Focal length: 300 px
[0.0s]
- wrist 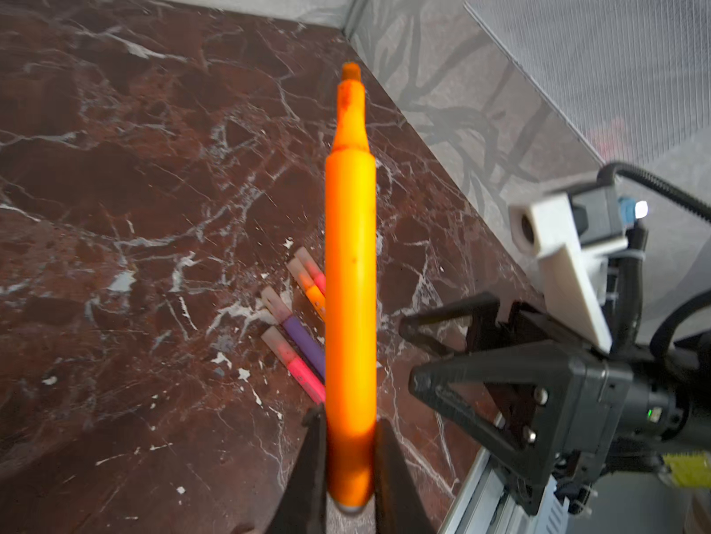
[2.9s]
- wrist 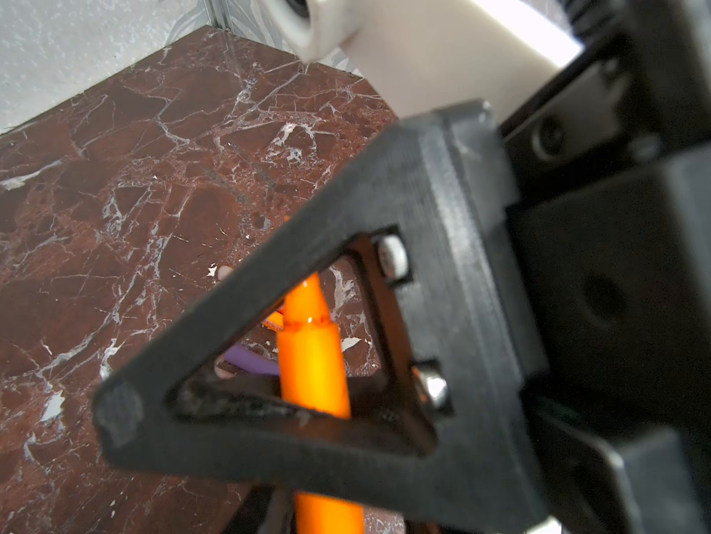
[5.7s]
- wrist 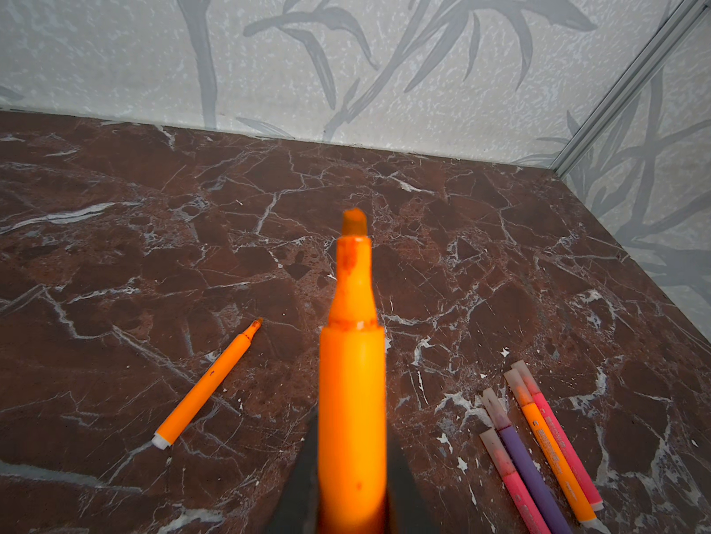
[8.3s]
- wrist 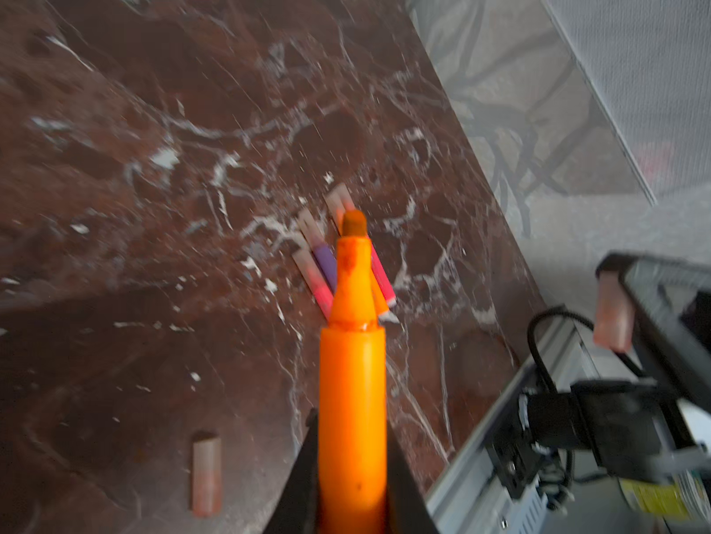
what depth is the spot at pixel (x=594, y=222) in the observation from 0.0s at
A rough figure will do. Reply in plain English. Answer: The spot at pixel (x=594, y=222) in the observation from 0.0s sits 161 millimeters from the camera.
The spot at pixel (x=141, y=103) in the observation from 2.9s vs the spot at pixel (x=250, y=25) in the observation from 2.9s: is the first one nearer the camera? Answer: yes
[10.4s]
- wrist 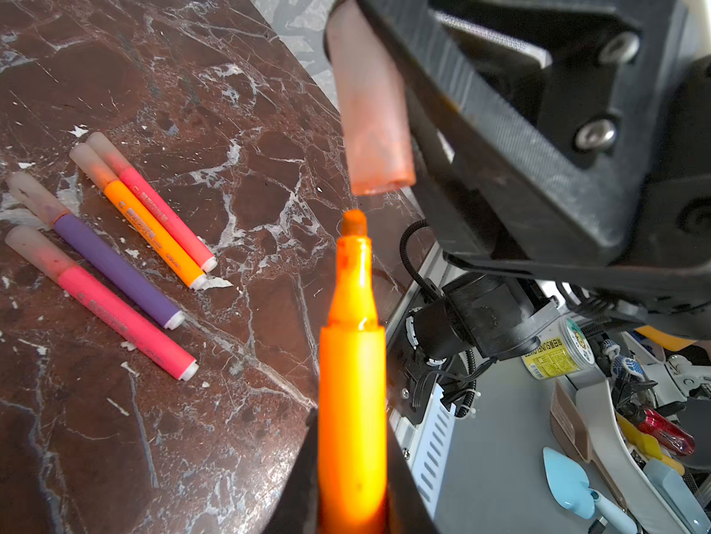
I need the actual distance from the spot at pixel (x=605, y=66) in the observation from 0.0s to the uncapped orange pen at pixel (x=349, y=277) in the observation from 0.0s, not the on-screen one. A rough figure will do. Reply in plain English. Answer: The spot at pixel (x=605, y=66) in the observation from 0.0s and the uncapped orange pen at pixel (x=349, y=277) in the observation from 0.0s sit about 616 millimeters from each other.
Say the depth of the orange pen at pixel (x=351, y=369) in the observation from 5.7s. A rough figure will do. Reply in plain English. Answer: From where the picture was taken, the orange pen at pixel (x=351, y=369) in the observation from 5.7s is about 62 millimeters away.
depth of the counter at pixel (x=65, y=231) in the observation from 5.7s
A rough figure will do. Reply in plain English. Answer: Seen from the camera, the counter at pixel (x=65, y=231) in the observation from 5.7s lies at a depth of 314 millimeters.
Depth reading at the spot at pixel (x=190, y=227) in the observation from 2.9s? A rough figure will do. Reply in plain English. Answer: From where the picture was taken, the spot at pixel (x=190, y=227) in the observation from 2.9s is about 340 millimeters away.
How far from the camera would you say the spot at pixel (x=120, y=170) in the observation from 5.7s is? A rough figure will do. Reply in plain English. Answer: The camera's distance to the spot at pixel (x=120, y=170) in the observation from 5.7s comes out to 383 millimeters.
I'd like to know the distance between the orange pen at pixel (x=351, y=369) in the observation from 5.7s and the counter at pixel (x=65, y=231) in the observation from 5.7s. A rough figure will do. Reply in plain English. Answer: The real-world distance between the orange pen at pixel (x=351, y=369) in the observation from 5.7s and the counter at pixel (x=65, y=231) in the observation from 5.7s is approximately 400 millimeters.
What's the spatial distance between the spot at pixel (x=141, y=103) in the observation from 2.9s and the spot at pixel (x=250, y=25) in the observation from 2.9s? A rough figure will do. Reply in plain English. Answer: In the real scene, the spot at pixel (x=141, y=103) in the observation from 2.9s and the spot at pixel (x=250, y=25) in the observation from 2.9s are separated by 324 millimeters, point to point.
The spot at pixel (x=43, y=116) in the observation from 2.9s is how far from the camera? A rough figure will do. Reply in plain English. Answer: The estimated depth of the spot at pixel (x=43, y=116) in the observation from 2.9s from the camera is 433 millimeters.
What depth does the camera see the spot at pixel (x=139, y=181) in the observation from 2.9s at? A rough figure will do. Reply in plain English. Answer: In camera coordinates, the spot at pixel (x=139, y=181) in the observation from 2.9s has a depth of 374 millimeters.
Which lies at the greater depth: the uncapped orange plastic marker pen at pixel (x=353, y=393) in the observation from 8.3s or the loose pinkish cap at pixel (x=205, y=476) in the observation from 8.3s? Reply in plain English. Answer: Given the uncapped orange plastic marker pen at pixel (x=353, y=393) in the observation from 8.3s and the loose pinkish cap at pixel (x=205, y=476) in the observation from 8.3s, the farther one from the lens is the loose pinkish cap.
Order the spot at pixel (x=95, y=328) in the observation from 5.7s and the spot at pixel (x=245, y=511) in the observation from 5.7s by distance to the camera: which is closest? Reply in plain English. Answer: Of the two, the spot at pixel (x=95, y=328) in the observation from 5.7s and the spot at pixel (x=245, y=511) in the observation from 5.7s, the one nearest the camera is the spot at pixel (x=245, y=511) in the observation from 5.7s.
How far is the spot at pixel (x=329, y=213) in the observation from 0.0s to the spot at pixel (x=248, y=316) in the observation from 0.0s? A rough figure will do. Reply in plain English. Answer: The actual distance between the spot at pixel (x=329, y=213) in the observation from 0.0s and the spot at pixel (x=248, y=316) in the observation from 0.0s is close to 236 millimeters.
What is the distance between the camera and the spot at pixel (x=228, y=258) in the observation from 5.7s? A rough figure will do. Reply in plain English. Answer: The distance between the lens and the spot at pixel (x=228, y=258) in the observation from 5.7s is 347 millimeters.
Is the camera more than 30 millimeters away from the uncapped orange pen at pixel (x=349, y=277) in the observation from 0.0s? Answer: yes
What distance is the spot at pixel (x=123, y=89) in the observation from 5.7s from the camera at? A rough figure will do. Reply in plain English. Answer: The estimated depth of the spot at pixel (x=123, y=89) in the observation from 5.7s from the camera is 445 millimeters.
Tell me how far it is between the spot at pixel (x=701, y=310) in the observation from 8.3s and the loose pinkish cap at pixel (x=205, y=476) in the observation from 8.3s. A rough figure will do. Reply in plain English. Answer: Between the spot at pixel (x=701, y=310) in the observation from 8.3s and the loose pinkish cap at pixel (x=205, y=476) in the observation from 8.3s, the distance is 293 millimeters.
